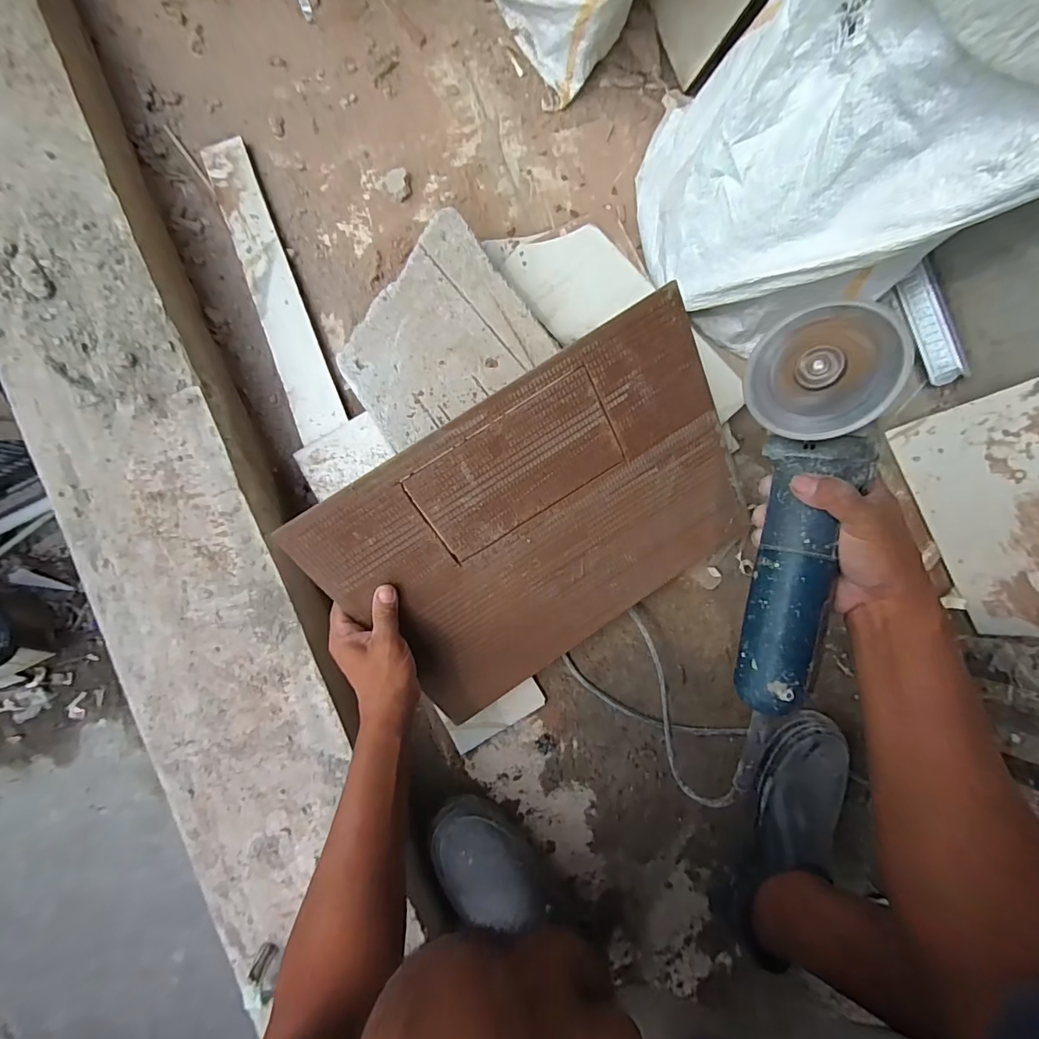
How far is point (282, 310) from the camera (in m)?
0.548
